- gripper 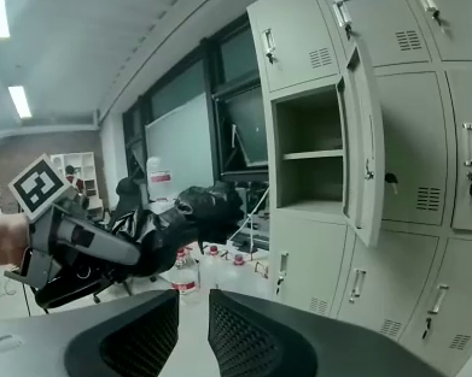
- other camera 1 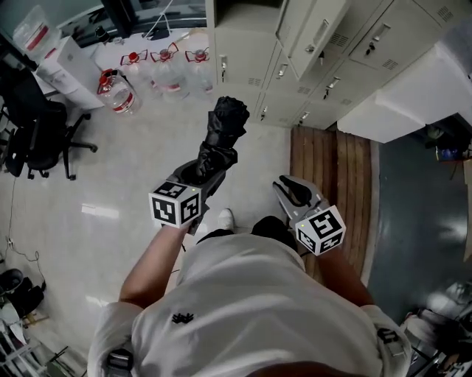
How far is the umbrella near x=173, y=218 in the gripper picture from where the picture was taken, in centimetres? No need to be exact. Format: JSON {"result_cm": 23}
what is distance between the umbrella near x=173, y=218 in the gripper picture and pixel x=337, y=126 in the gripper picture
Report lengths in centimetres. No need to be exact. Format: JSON {"result_cm": 95}
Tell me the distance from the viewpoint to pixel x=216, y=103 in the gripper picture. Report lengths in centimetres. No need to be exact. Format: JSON {"result_cm": 174}
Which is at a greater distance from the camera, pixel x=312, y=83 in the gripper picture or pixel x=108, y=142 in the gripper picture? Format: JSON {"result": "pixel x=108, y=142 in the gripper picture"}
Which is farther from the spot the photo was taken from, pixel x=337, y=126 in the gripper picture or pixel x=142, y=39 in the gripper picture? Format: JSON {"result": "pixel x=142, y=39 in the gripper picture"}
